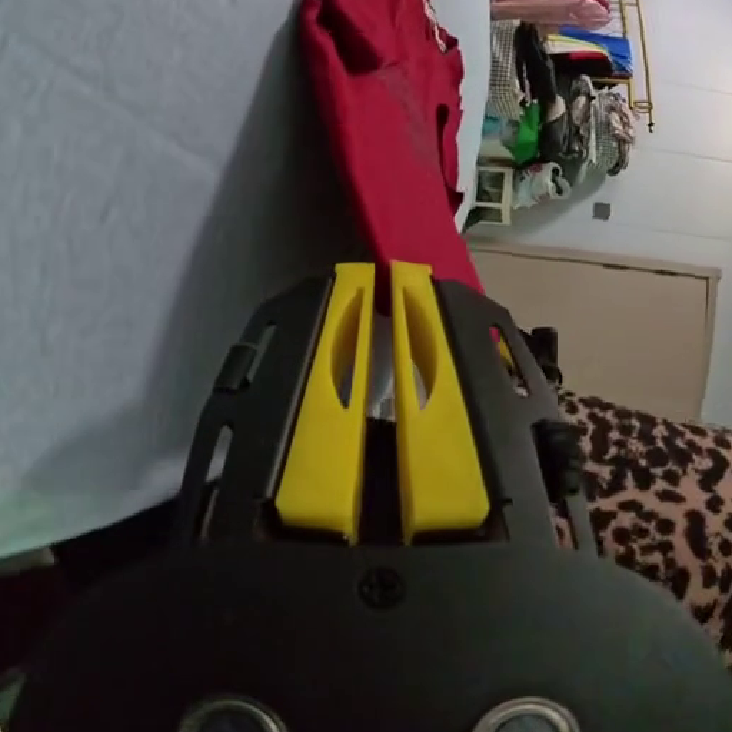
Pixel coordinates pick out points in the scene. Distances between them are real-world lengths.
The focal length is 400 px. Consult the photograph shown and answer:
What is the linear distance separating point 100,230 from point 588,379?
2660mm

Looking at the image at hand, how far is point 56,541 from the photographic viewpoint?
14.1 centimetres

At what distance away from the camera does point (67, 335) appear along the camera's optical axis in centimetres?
13.1

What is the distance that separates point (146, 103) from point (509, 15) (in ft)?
9.13

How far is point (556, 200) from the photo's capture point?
2262 mm

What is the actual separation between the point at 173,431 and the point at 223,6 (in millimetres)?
216

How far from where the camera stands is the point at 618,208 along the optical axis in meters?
2.12

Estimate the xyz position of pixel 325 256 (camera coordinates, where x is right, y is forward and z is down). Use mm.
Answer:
(-31, 297, -82)

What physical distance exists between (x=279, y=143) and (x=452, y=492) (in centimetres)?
22.0

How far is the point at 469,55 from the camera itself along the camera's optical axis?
60.0 centimetres

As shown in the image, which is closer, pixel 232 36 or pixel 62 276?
pixel 62 276

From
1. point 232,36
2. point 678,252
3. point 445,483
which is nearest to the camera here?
point 445,483

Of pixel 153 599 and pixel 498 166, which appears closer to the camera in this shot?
pixel 153 599

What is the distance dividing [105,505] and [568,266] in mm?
2612

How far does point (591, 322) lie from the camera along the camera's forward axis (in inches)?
89.41

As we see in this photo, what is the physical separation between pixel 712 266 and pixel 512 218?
1.38 metres

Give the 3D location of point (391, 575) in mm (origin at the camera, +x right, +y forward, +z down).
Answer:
(3, 57, 31)

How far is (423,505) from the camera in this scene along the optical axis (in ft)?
0.23

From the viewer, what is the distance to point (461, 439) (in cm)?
7.8

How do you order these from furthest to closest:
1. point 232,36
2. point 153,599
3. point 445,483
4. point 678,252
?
1. point 678,252
2. point 232,36
3. point 445,483
4. point 153,599

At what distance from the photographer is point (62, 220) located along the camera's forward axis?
11.4 centimetres

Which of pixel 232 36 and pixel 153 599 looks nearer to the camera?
pixel 153 599

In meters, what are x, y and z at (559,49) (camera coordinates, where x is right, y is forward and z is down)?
(1.065, 1.561, -1.645)
